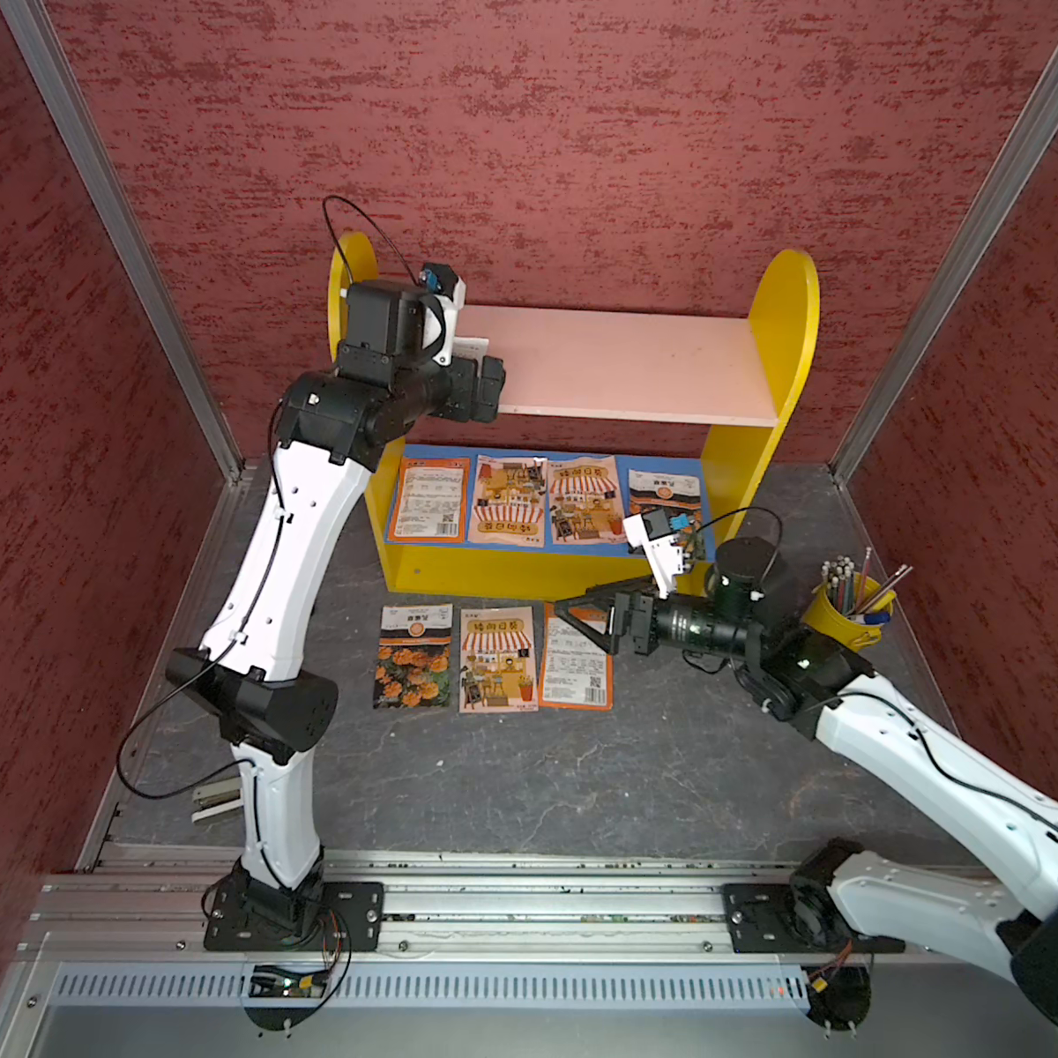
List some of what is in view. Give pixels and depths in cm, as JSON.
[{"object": "pink shop seed bag", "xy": [496, 644], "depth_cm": 98.5}]
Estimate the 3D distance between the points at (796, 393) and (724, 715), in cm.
47.6
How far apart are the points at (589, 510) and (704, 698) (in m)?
0.32
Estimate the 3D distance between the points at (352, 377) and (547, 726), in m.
0.58
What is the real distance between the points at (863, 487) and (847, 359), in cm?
26.9
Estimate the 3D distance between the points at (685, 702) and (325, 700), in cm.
57.8
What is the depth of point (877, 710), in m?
0.51
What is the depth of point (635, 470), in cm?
103.2
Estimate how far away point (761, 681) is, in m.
0.56
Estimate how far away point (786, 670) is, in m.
0.55
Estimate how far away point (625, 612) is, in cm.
61.3
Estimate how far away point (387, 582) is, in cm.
102.6
